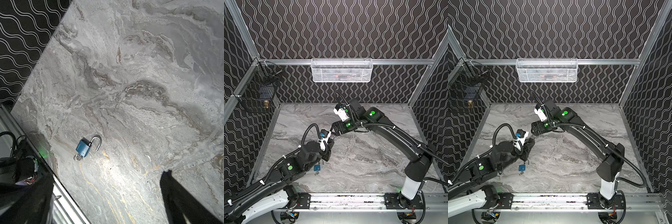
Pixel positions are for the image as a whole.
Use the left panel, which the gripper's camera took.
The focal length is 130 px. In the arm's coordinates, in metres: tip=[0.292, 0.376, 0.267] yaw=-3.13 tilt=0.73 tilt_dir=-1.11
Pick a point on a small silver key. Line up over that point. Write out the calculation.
Small silver key: at (77, 157)
Where the gripper would land: (140, 146)
Gap right in the picture ≈ -0.194 m
Gap up in the picture ≈ -0.036 m
Picture right, in the arm's axes = (cos(yaw), sin(yaw)) = (cos(-3.13), sin(-3.13)) = (-1.000, -0.012)
Picture up, in the arm's axes = (-sin(yaw), cos(yaw)) = (0.012, -1.000)
Move = gap right × picture right + gap up × picture up = -0.194 × (-1.000, -0.012) + (-0.036) × (0.012, -1.000) = (0.194, 0.038) m
Target = tip + move = (0.292, 0.376) + (0.194, 0.038) = (0.486, 0.414) m
Length of the move = √(0.194² + 0.038²) = 0.198 m
Lined up to begin with (within 0.02 m)? 0.198 ≥ 0.02, so no
